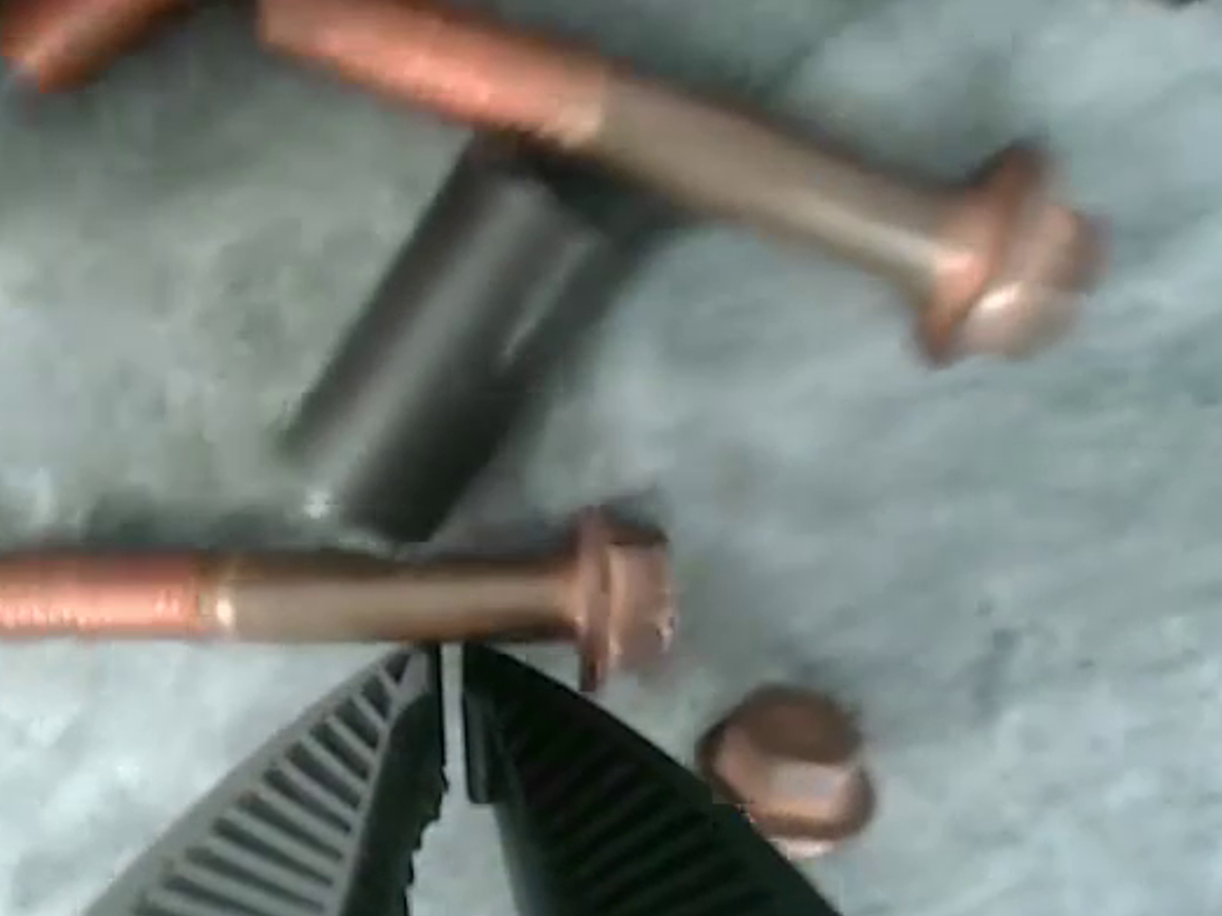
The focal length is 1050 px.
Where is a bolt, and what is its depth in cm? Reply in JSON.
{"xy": [332, 594], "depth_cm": 11.6}
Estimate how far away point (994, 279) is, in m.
0.096
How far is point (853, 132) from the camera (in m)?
0.097
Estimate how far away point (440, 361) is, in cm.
10.0
